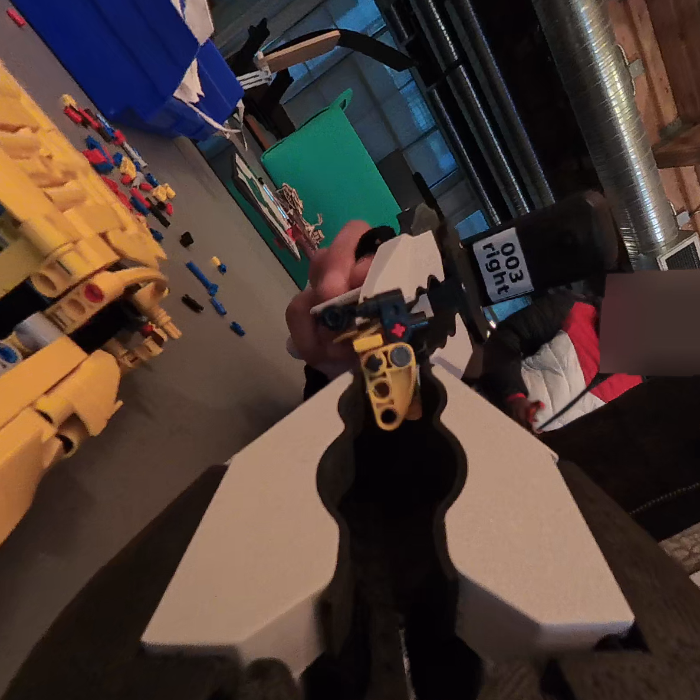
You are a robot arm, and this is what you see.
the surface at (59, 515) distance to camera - 159 millimeters
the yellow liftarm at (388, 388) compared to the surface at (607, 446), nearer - The yellow liftarm at (388, 388)
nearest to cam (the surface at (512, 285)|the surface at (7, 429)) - The surface at (7, 429)
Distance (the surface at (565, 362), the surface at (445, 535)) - 1256 millimeters
